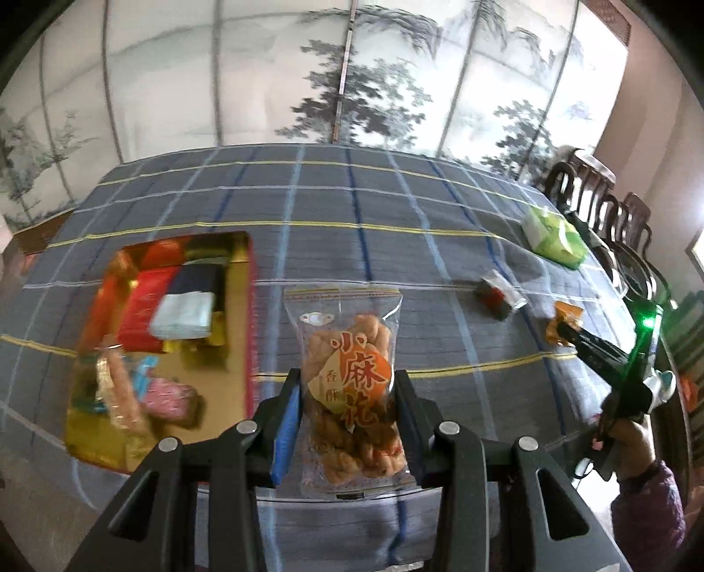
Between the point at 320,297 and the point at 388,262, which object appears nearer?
the point at 320,297

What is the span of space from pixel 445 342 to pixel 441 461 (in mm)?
218

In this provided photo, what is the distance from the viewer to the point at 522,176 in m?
1.110

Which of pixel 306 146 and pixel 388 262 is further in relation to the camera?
pixel 306 146

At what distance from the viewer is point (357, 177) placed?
1.536ft

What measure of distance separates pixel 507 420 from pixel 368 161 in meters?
0.541

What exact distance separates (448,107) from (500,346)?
110.4 cm

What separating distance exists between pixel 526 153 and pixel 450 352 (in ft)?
4.488

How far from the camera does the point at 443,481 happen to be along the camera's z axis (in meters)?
0.063

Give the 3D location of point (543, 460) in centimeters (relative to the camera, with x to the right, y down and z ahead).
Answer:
(5.7, 4.6, 5.3)

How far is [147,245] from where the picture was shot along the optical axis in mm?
241

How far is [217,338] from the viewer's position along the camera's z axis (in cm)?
22.7

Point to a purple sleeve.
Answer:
[647, 506]

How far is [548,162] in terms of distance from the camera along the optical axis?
1007 millimetres

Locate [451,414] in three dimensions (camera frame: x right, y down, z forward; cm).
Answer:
(9.5, 10.2, 22.0)

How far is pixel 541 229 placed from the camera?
15.34 inches

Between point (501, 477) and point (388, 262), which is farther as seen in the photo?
point (388, 262)

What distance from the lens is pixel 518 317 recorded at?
0.303m
